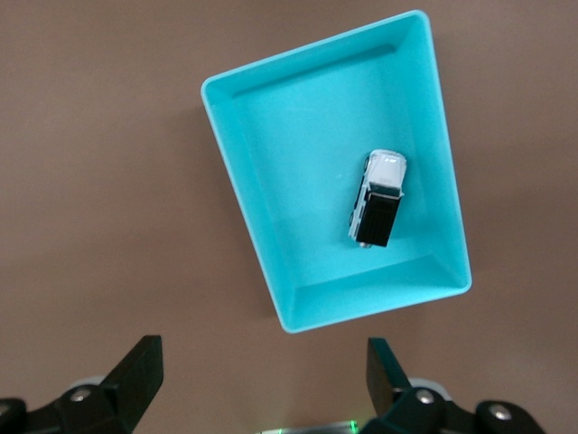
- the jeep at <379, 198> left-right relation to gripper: right
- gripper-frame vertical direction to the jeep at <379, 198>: up
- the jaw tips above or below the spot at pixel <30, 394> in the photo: above
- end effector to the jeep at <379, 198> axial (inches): 11
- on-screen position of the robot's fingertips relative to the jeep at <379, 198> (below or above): below
